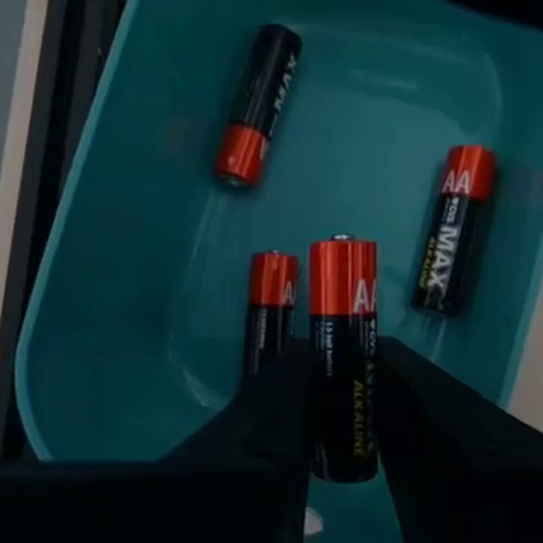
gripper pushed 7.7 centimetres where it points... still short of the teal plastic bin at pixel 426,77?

no

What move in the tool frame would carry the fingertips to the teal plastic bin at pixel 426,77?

right 2.9 centimetres, then up 6.1 centimetres, then forward 5.8 centimetres

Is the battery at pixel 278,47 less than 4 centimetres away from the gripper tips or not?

no

